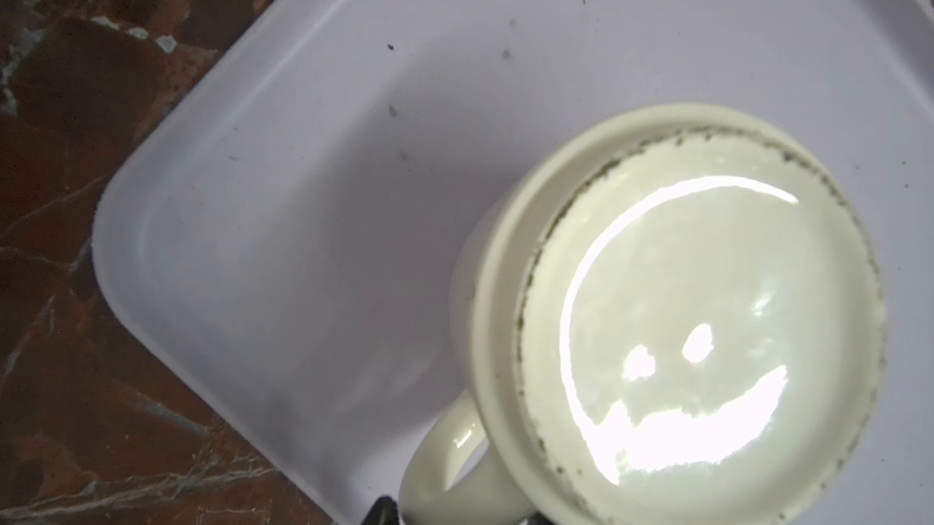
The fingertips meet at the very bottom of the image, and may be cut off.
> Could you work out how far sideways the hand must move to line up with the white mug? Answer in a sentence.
That's 3.7 centimeters to the right.
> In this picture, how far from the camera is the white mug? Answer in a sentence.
I'd estimate 7.1 centimeters.
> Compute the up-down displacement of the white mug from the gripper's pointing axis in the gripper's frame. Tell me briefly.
5.3 centimeters up.
